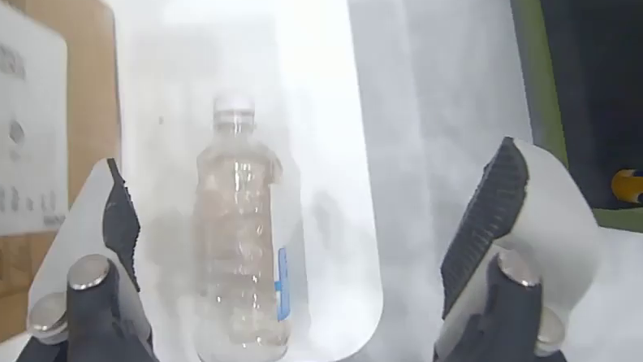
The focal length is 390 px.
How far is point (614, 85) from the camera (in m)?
0.77
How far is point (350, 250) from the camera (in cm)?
30.6
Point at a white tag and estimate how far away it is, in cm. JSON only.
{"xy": [15, 164], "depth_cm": 21.2}
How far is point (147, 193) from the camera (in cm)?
32.5
